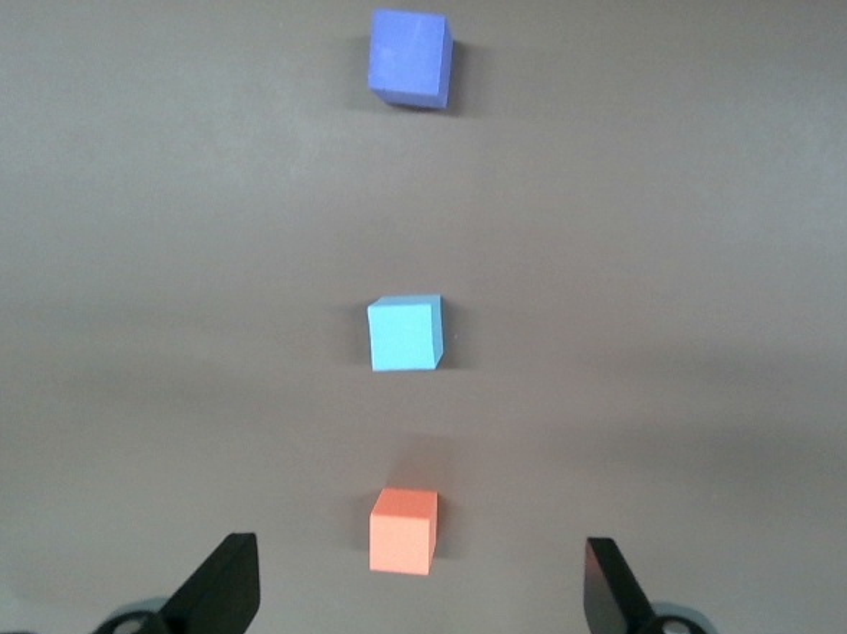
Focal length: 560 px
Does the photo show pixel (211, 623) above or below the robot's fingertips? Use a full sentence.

In the photo, pixel (211, 623) is below the robot's fingertips.

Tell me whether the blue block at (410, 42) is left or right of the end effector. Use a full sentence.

In the photo, the blue block at (410, 42) is found to the left of the gripper.

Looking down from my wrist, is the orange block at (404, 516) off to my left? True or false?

True

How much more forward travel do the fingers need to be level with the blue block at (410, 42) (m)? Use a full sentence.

The along-axis distance from the fingertips to the blue block at (410, 42) works out to 0.317 metres.

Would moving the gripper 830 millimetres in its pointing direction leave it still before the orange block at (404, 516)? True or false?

False

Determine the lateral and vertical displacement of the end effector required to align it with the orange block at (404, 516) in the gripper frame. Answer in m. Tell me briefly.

The gripper should go 0.045 metres left and 0.156 metres down.

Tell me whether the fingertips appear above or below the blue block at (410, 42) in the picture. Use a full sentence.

In the picture, the fingertips are below the blue block at (410, 42).

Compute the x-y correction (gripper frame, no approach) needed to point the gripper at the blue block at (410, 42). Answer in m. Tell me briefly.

Move 0.029 metres left and 0.272 metres up.

